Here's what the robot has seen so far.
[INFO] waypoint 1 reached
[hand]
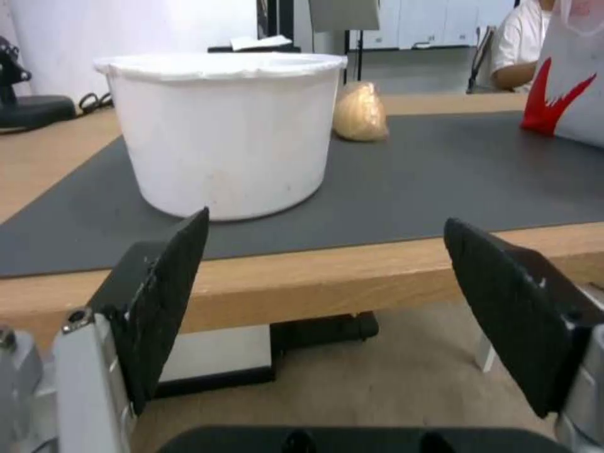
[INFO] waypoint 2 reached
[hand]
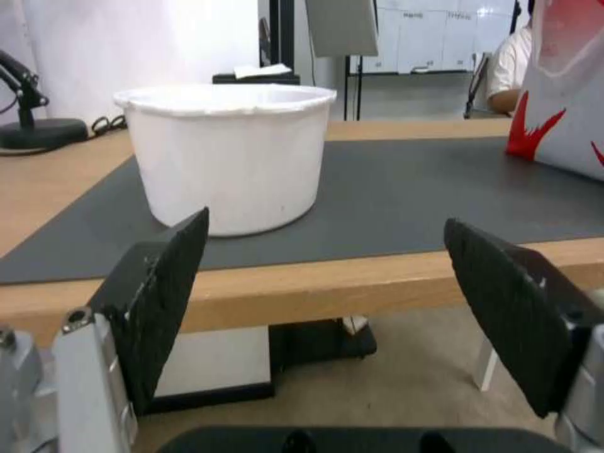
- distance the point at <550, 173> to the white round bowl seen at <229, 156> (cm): 49.4
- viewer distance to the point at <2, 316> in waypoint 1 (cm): 19.2
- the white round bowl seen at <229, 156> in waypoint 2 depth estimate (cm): 26.0
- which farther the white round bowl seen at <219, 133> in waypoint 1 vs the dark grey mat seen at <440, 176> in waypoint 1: dark grey mat
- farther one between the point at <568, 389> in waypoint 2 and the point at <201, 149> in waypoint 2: point at <201, 149> in waypoint 2
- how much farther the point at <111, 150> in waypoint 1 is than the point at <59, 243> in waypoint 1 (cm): 18.7
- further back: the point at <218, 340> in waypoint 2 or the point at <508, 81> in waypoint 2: point at <508, 81> in waypoint 2
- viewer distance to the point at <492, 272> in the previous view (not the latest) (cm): 9.4
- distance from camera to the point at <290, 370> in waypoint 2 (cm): 126.8
